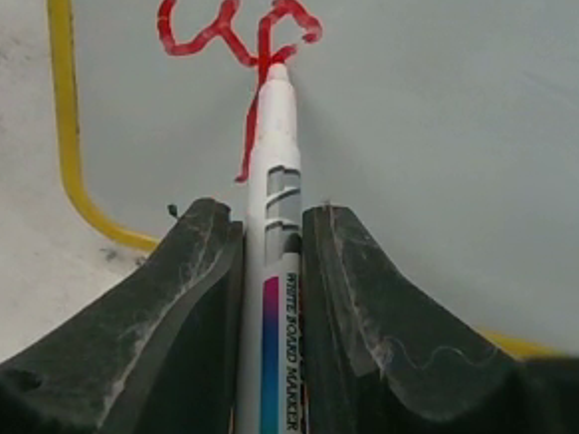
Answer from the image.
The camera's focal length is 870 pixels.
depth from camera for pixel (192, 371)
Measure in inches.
Pixel (192, 371) sits about 3.0 inches away.

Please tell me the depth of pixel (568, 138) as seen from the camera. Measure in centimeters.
Somewhere near 18.5 centimeters.

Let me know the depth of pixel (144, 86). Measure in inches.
That's 8.4 inches.

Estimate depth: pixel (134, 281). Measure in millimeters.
Roughly 102 millimeters.

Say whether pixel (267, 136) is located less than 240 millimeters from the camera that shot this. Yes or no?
yes

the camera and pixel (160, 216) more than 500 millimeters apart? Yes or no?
no

